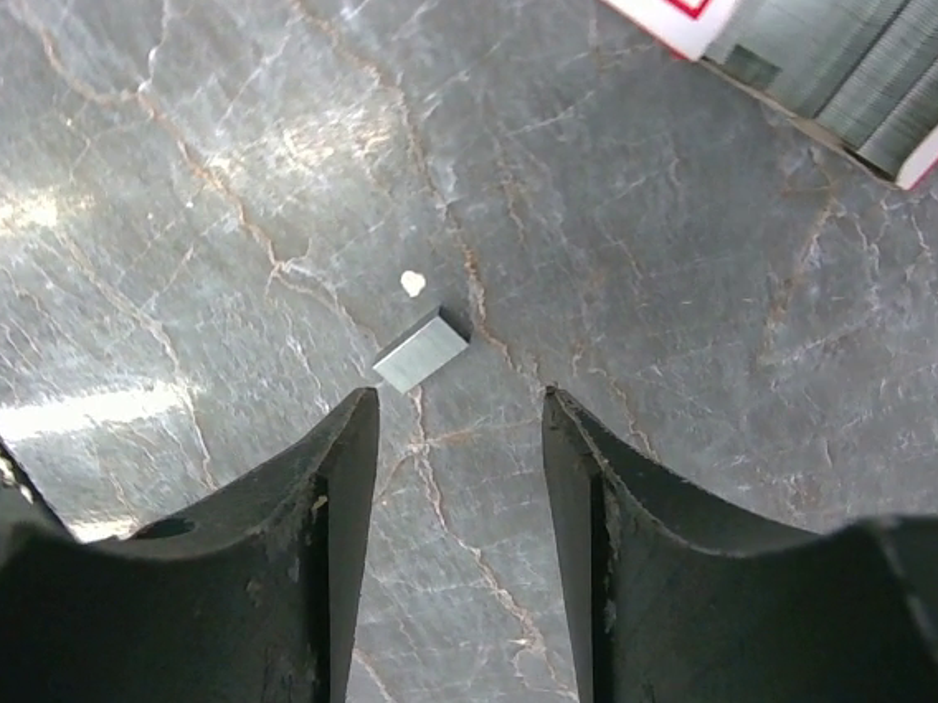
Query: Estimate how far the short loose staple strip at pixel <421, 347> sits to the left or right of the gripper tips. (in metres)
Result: Maybe 0.01 m to the left.
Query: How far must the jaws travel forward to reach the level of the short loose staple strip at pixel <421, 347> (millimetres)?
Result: Close to 28 mm.
